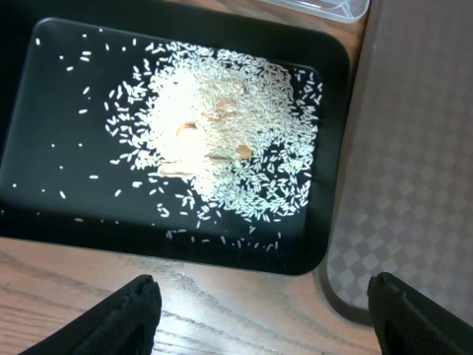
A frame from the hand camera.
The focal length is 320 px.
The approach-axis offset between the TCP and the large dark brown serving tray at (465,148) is 0.21m.
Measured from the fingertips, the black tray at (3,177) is 0.26m away.
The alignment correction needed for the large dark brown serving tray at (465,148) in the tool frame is 0.19m to the right and 0.03m down.
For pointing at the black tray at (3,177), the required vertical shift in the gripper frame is down.
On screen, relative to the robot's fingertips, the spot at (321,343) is lower.
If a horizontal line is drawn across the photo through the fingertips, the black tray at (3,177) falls above it.
